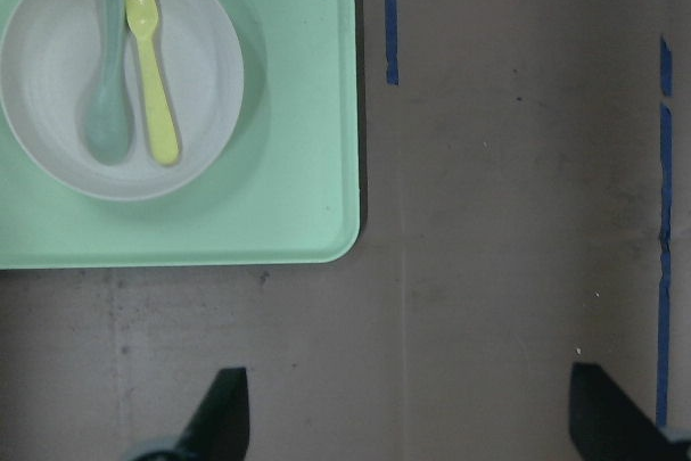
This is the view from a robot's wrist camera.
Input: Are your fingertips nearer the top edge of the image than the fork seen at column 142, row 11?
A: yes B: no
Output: B
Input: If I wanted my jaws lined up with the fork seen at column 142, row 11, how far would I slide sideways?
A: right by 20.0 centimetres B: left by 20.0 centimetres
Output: B
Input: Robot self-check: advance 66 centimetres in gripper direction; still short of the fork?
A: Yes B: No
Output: B
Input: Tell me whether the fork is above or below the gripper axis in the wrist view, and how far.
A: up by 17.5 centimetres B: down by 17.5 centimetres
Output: A
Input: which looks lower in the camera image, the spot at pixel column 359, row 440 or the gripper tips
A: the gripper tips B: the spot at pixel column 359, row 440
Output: B
